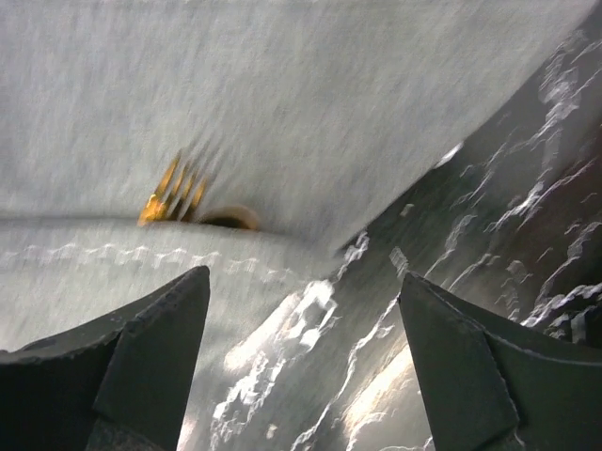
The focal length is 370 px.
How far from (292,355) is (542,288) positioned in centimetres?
15.5

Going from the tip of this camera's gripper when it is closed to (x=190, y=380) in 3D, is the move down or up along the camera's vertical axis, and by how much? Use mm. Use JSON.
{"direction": "down", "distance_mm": 33}

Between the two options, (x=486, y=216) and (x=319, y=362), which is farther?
(x=319, y=362)

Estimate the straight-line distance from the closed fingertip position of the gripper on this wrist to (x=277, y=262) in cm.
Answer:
7.3

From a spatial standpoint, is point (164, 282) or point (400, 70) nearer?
point (400, 70)

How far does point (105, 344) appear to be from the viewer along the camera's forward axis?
0.076m

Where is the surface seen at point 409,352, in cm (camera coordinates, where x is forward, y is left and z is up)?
(22.8, -6.5, -7.7)

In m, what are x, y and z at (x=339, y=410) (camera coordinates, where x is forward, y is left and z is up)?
(0.239, -0.022, -0.118)

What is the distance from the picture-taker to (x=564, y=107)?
194 mm

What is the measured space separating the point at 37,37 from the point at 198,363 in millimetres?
213

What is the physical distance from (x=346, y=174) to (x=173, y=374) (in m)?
0.137

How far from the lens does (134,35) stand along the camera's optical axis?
0.199 meters

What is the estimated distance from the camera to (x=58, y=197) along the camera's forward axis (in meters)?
0.220

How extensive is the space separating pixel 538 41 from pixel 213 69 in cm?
17.2

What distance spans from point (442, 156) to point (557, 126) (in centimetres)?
6.2

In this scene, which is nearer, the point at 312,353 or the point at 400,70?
the point at 400,70

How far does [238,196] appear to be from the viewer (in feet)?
0.701

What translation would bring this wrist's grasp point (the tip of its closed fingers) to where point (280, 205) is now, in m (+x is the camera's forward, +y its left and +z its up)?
(0.064, 0.012, 0.033)

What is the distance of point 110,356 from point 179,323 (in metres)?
0.040

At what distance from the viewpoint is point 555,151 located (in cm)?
19.9

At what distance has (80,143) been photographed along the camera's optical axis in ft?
0.697

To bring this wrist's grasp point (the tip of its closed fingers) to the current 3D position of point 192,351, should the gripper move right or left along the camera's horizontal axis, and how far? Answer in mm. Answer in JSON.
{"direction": "left", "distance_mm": 38}

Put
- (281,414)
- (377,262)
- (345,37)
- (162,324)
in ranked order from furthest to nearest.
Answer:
1. (281,414)
2. (377,262)
3. (345,37)
4. (162,324)

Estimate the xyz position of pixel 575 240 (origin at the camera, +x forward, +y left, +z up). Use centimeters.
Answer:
(20.8, -15.4, -0.6)

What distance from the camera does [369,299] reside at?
8.76 inches

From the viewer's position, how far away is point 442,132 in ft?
0.655

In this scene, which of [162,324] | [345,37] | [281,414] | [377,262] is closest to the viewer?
[162,324]
